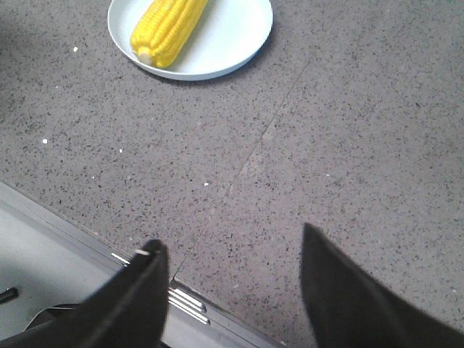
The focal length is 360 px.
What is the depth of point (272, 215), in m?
0.310
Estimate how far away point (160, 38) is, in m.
0.344
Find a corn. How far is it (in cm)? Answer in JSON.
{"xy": [162, 32], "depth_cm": 34.6}
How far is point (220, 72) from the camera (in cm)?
36.7
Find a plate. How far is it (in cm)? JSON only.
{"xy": [233, 29], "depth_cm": 41.7}
